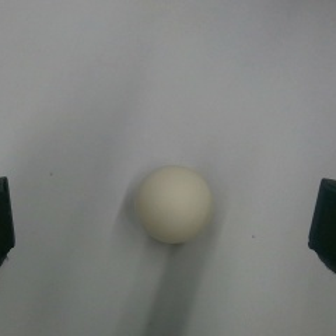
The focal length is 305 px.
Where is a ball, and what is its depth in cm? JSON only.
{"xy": [172, 204], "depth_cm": 14.6}
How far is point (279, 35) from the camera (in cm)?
21.3
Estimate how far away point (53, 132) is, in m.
0.206
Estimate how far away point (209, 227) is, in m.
0.176
